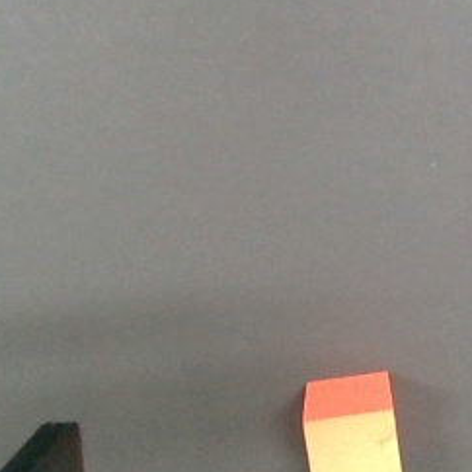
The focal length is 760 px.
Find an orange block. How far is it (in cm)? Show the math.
Location: (348, 412)
Edges: (307, 445), (396, 433)
Size in pixels = sqrt((396 - 307)^2 + (445 - 433)^2) = 90 px
Actual size: about 6.0 cm
Distance from the camera = focal length * actual size / size in pixels = 760 * 6.0 / 90 = 50.7 cm
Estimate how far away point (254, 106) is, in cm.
52.0
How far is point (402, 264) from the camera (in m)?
0.540
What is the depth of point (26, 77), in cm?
51.7
